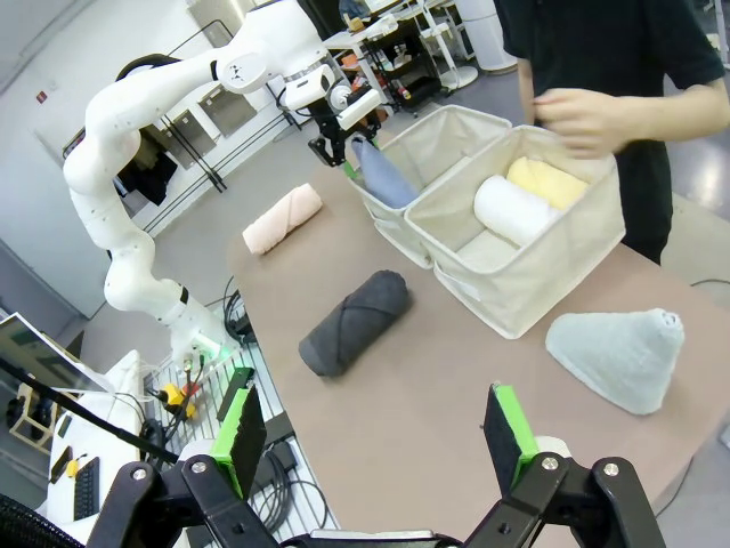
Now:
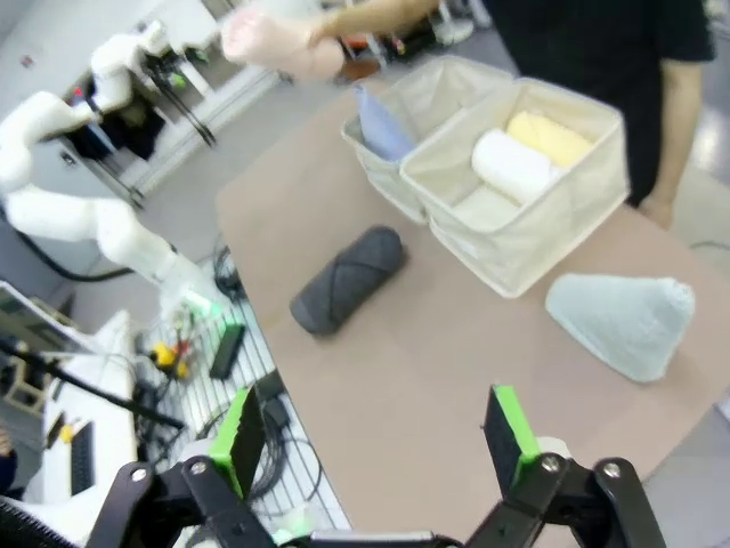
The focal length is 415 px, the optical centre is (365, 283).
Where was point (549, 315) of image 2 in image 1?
[549, 354]
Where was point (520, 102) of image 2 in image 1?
[520, 148]
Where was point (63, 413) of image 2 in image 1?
[69, 449]
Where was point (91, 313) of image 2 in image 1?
[100, 352]
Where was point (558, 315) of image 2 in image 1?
[557, 354]
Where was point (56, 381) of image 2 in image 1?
[63, 417]
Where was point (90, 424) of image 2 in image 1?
[96, 460]
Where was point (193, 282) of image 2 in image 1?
[203, 325]
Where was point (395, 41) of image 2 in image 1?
[401, 91]
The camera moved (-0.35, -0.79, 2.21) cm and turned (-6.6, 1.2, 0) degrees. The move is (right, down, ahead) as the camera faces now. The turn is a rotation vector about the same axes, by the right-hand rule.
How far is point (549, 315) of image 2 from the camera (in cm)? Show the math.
In image 1: (549, 354)
Lens distortion: too large to triangulate
Depth by eye ~ 51.5 cm
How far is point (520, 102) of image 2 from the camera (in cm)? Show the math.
In image 1: (520, 148)
Lens distortion: too large to triangulate
Depth by eye ~ 61.9 cm
